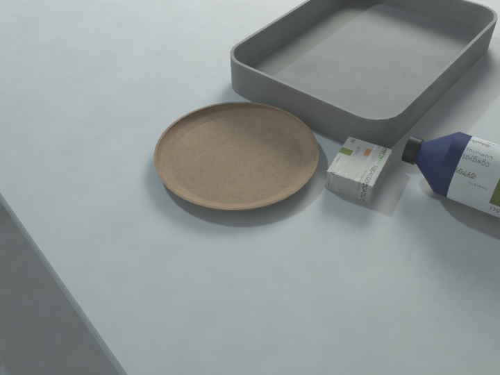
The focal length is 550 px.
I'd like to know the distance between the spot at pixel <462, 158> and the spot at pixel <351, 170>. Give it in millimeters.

113

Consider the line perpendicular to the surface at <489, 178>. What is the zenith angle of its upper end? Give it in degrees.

51

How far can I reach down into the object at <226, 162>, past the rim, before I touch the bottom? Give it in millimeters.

10

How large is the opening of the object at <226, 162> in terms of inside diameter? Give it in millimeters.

187

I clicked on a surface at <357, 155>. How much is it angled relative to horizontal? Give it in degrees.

0

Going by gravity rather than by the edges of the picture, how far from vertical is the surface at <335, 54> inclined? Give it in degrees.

90

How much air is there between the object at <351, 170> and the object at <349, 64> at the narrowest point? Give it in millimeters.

9

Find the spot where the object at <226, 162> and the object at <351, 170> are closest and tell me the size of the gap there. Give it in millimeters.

15

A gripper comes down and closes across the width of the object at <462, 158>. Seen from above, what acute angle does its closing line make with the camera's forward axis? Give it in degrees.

33

